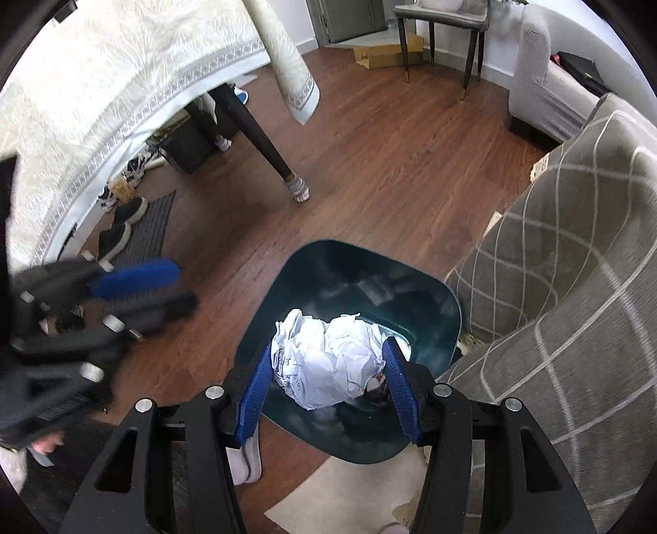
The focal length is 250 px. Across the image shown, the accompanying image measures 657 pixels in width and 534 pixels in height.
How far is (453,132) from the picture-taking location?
748 mm

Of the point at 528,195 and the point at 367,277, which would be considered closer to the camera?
the point at 528,195

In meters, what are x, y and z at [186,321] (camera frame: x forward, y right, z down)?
(0.640, -0.410, 0.128)

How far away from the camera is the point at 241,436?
6.4cm

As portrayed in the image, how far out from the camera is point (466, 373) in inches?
4.95

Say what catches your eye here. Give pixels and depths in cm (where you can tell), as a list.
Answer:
- large crumpled white paper ball (329, 362): 10.2 cm
- cream rug (349, 489): 40.0 cm
- white cloth (103, 103)

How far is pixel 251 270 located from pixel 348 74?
1.230m

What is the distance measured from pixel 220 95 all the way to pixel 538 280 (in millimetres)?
578

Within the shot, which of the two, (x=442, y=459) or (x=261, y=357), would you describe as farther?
(x=261, y=357)

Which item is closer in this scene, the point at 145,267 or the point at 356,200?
the point at 145,267

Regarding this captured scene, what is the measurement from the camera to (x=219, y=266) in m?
0.690

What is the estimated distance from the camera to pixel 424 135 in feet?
2.493

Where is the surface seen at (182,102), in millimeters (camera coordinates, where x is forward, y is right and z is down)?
(268, -223, -268)

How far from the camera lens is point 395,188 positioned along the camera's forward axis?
68.3 cm

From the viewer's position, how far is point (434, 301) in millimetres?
296

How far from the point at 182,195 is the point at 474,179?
1088 mm

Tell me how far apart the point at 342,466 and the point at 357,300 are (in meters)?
0.364

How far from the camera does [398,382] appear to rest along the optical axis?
90mm
